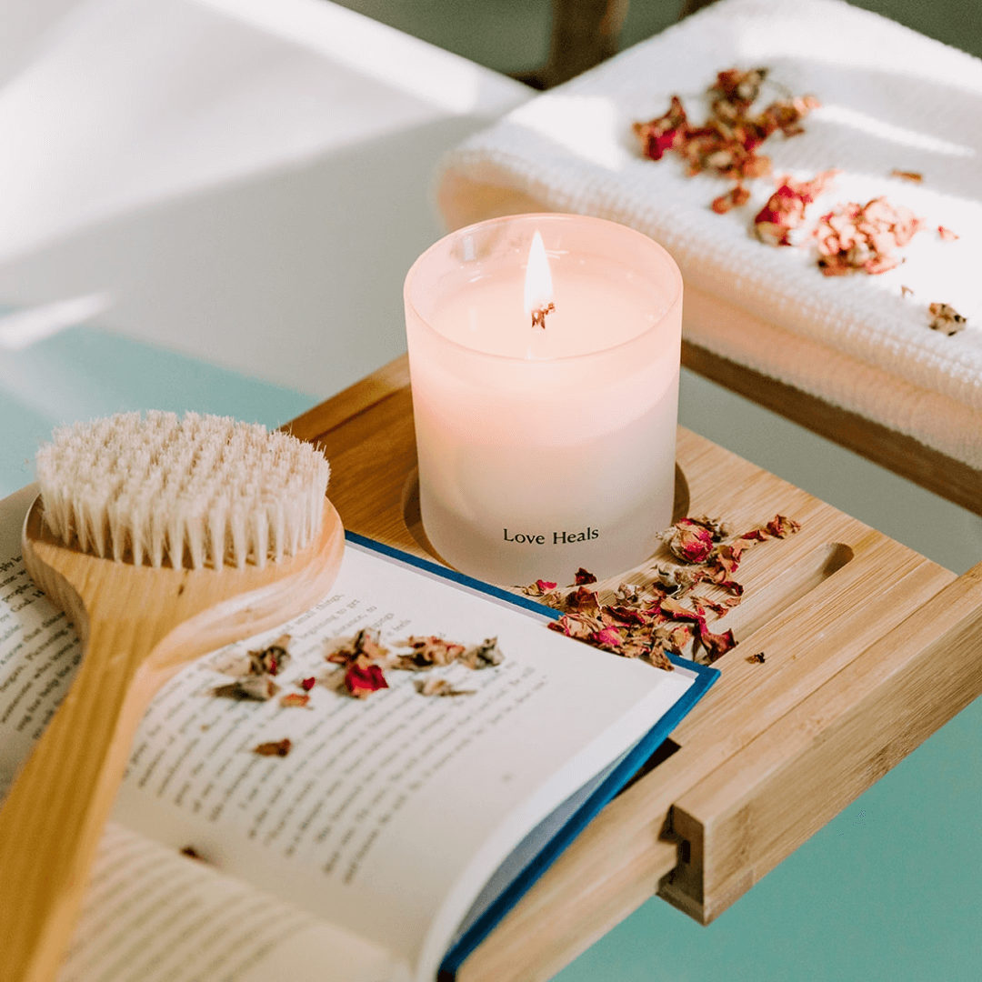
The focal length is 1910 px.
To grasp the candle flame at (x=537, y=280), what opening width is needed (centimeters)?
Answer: roughly 0.8 cm
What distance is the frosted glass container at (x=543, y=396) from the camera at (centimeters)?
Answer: roughly 56.5 cm
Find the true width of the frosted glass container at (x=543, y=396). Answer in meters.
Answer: roughly 0.082 m
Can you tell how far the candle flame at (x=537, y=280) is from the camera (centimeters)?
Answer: roughly 59.0 cm
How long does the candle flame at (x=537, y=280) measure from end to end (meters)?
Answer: roughly 0.029 m
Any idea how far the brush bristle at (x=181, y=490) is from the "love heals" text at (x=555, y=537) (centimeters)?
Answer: roughly 12.2 cm
